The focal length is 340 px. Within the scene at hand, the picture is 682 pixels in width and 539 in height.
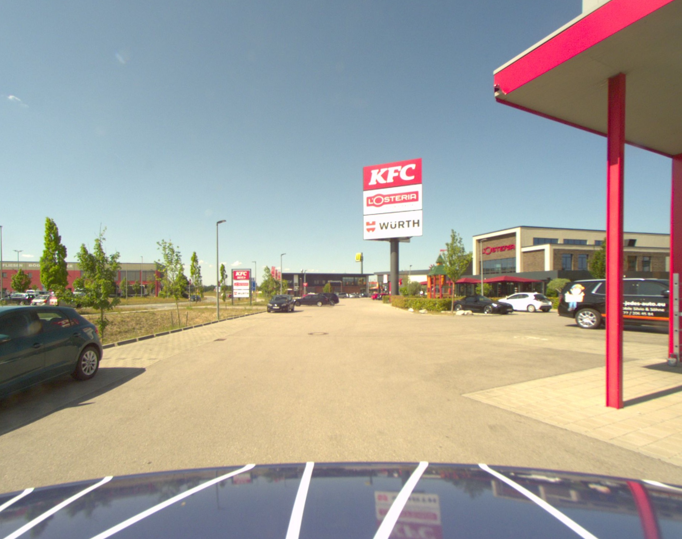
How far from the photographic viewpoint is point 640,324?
12.7m

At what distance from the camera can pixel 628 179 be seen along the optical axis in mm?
4388

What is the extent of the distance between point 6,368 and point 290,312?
23.8 m

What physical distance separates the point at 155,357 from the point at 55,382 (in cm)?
364

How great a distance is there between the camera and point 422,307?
28.9m

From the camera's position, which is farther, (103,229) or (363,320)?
(363,320)

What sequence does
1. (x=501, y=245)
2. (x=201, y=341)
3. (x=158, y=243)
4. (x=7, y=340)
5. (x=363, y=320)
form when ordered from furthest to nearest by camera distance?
(x=501, y=245), (x=158, y=243), (x=363, y=320), (x=201, y=341), (x=7, y=340)

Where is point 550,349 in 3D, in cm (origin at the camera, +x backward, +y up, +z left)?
(-947, -217, -556)

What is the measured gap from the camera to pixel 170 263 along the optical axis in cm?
2131

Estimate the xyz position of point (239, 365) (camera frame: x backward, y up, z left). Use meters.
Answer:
(-7.42, -2.21, 2.36)

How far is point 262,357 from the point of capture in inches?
324

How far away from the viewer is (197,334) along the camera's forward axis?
13.3 metres

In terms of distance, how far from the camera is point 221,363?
7.58 meters

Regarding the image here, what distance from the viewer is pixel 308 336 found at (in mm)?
12646

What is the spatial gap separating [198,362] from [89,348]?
2.46 metres

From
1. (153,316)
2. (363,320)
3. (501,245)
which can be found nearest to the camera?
(363,320)

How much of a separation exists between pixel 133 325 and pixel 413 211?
36.9 m

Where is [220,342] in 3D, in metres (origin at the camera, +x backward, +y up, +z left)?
(-11.08, -2.51, 4.20)

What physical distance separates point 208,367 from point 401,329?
9.46 meters

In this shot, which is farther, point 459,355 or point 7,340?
point 459,355

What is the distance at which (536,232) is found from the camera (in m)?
44.0

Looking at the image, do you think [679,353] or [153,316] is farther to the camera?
[153,316]

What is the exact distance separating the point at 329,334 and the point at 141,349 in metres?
6.52
